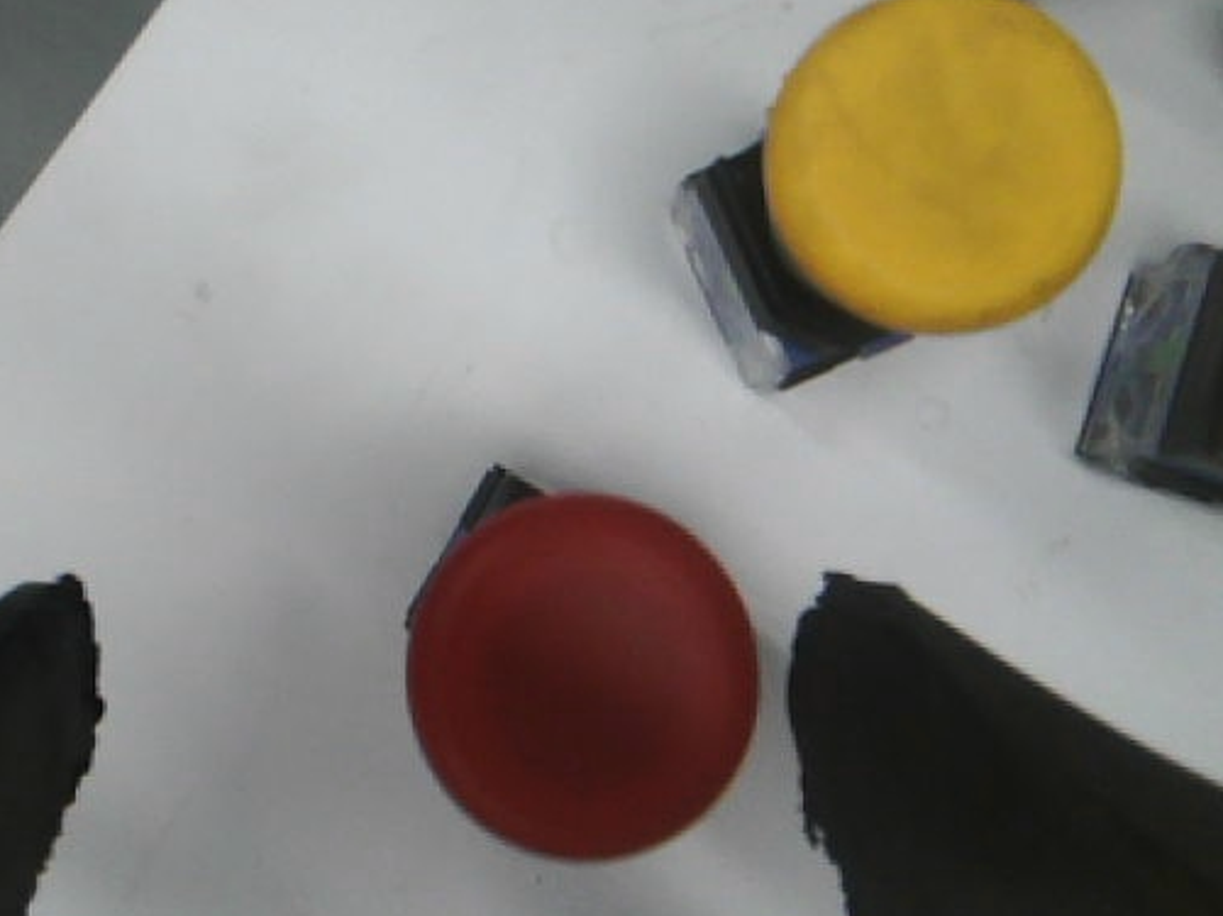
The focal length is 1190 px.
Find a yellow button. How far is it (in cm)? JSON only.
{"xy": [943, 135], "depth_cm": 13.1}
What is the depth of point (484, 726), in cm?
12.9
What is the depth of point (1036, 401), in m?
0.204
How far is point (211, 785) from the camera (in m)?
0.203
